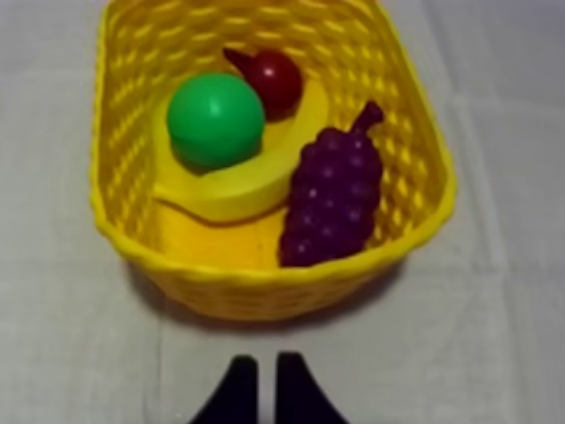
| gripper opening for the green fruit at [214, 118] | 0.061 meters |
